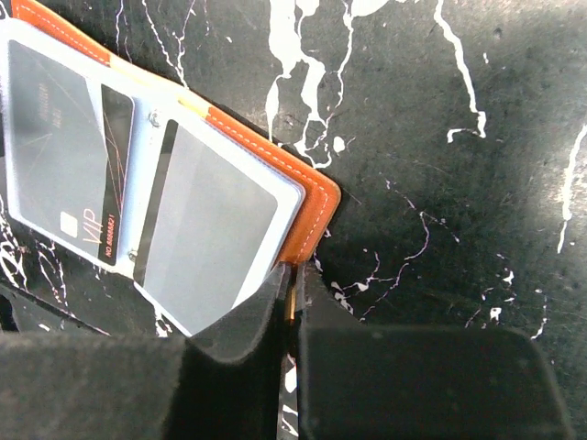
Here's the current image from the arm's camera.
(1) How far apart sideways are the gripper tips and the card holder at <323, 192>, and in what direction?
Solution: 1.1 centimeters right
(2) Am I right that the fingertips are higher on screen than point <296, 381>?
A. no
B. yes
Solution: B.
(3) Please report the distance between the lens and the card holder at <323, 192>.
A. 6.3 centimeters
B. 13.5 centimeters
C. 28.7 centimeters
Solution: B.
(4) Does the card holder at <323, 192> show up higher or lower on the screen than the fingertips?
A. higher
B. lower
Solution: A.
